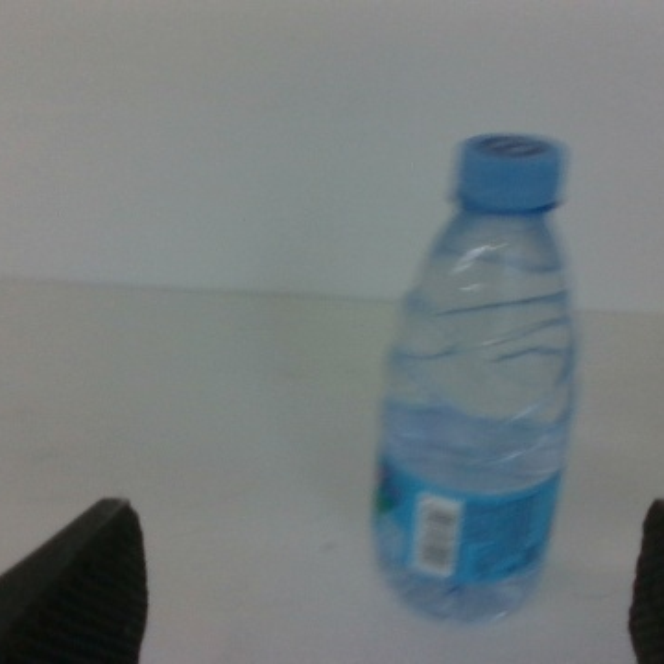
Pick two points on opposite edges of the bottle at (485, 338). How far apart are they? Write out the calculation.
Actual size ≈ 16.7 cm
Endpoints: (452, 619), (510, 136)
Size in the image = sqrt((510 - 452)^2 + (619 - 136)^2) = 486 px
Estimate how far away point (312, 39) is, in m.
0.451
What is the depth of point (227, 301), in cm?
52.7
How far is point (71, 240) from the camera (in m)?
0.517
